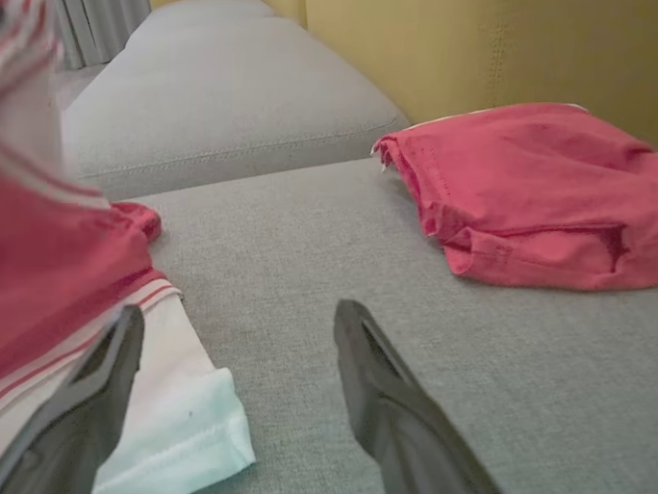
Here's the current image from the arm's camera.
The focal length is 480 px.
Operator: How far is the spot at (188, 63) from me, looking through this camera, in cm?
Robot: 91
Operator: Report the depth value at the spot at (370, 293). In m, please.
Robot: 0.24
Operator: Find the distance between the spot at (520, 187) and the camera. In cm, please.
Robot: 27
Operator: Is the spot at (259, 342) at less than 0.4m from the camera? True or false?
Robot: True
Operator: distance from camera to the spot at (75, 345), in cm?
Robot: 20
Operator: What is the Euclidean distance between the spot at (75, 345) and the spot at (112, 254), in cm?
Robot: 5
